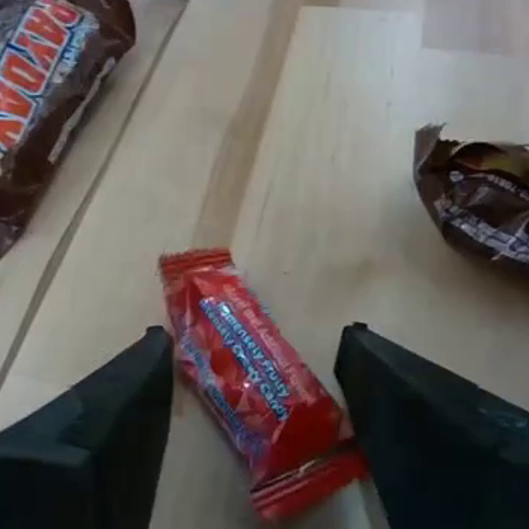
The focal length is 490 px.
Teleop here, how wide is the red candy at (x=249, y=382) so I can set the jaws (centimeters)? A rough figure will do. roughly 2 cm
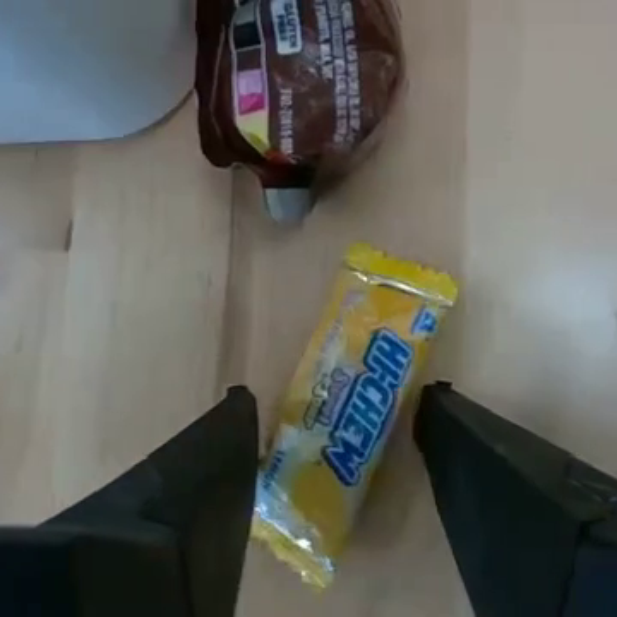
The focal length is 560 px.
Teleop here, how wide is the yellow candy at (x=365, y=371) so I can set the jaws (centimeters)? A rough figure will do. roughly 2 cm
